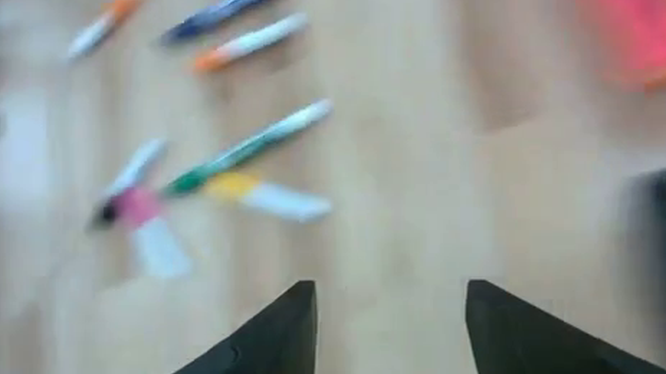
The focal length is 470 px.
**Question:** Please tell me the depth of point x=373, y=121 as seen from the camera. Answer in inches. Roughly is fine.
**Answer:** 11 in

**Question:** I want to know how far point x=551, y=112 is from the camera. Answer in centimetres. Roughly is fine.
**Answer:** 22 cm

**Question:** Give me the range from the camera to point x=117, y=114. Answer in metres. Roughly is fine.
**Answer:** 0.40 m

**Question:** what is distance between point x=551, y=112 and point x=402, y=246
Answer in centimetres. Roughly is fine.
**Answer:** 10 cm

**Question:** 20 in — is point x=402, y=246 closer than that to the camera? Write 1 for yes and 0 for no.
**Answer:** 1

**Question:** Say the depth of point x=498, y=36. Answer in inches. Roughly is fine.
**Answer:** 10 in

